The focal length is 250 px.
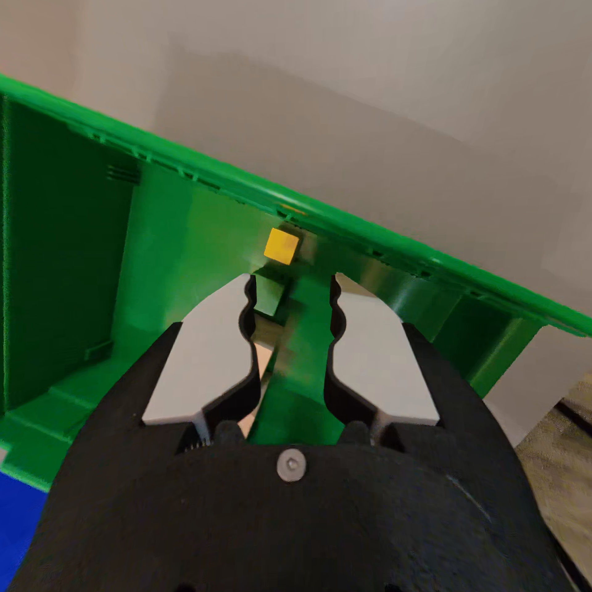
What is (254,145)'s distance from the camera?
0.175 metres

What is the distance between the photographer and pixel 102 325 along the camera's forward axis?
22.2 cm

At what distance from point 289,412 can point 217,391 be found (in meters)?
0.184

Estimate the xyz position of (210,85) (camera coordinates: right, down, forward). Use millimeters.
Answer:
(-58, -143, 169)

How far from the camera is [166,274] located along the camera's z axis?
8.29 inches

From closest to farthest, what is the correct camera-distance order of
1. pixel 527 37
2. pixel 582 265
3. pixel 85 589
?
pixel 85 589 → pixel 527 37 → pixel 582 265

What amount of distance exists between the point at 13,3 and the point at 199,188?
17.3 cm

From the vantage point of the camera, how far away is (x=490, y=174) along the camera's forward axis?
0.526ft

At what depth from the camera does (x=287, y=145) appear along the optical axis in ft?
0.566

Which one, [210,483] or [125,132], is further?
[125,132]

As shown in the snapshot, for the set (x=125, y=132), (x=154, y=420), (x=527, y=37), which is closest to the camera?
(x=154, y=420)

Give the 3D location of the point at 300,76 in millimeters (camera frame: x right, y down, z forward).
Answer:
(3, -142, 160)

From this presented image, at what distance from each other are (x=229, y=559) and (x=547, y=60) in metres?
0.254

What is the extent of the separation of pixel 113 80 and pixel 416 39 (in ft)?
0.665

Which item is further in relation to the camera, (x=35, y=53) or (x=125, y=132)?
(x=35, y=53)

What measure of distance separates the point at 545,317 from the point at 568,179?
11.9cm

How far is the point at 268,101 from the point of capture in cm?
16.7

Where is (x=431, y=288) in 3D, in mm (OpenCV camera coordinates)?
(100, -6, 183)

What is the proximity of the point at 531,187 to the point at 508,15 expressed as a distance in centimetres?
9.5

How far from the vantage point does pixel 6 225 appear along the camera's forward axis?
0.433 ft

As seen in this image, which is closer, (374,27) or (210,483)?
(210,483)

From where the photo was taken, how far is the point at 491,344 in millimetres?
144

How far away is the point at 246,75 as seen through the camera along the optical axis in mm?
164
